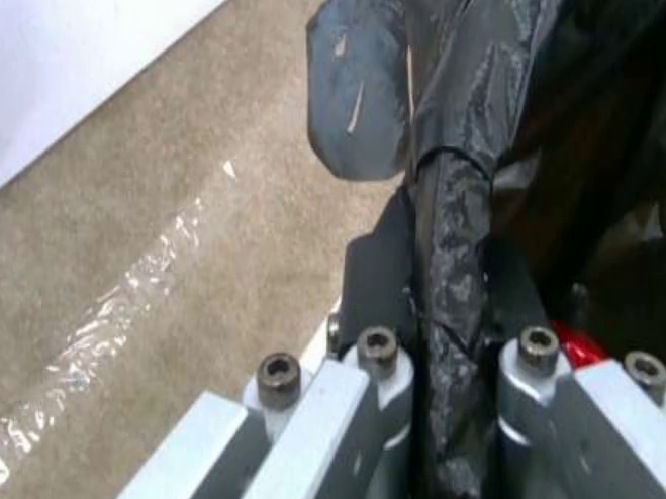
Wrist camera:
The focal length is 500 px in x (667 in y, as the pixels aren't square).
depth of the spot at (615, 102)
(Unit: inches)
~6.2 in
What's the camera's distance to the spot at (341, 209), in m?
~0.774 m
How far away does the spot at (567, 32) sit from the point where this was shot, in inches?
~5.2 in
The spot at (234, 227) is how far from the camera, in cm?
~68.9 cm
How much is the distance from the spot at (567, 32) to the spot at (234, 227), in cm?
~59.1 cm
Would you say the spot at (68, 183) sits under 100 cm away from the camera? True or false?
True
